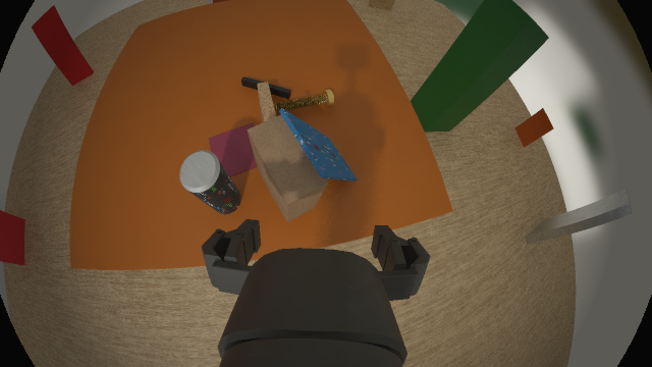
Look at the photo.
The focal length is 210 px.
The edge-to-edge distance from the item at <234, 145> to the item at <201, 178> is 0.4 in.
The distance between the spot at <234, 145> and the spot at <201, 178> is 6.9 in.
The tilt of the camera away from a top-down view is 22 degrees.
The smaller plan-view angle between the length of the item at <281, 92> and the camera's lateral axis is 18 degrees.
